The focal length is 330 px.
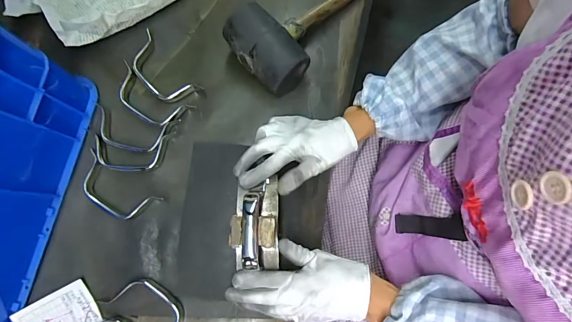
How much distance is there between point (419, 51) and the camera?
0.415 metres

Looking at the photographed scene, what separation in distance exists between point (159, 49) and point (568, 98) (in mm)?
477

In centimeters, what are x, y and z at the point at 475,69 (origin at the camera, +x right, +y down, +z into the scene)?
(22.4, -10.8, 39.0)

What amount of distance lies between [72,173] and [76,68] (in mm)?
150

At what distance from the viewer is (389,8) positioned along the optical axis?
148.4 centimetres

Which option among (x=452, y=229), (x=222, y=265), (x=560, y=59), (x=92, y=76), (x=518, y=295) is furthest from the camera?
(x=92, y=76)

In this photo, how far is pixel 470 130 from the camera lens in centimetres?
29.8

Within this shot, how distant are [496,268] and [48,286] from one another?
0.514m

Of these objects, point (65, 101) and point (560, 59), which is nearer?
point (560, 59)

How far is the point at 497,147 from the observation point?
0.842 feet

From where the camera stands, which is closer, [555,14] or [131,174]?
[555,14]

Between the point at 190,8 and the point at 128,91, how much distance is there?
0.158 meters

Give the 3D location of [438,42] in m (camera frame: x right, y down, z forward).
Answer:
(0.185, -0.144, 0.400)

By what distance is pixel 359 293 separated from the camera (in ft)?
1.218

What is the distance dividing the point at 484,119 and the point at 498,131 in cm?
2.4

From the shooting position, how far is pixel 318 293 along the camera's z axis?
36.4cm

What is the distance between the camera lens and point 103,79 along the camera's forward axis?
48.1 centimetres

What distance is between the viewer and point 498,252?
253mm

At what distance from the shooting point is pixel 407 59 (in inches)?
16.81

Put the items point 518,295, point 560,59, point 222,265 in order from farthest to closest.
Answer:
point 222,265, point 518,295, point 560,59

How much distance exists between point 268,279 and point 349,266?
0.093 metres

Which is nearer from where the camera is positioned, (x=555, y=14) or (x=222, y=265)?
(x=555, y=14)

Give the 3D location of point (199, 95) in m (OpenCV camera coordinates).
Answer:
(-0.124, -0.094, 0.474)
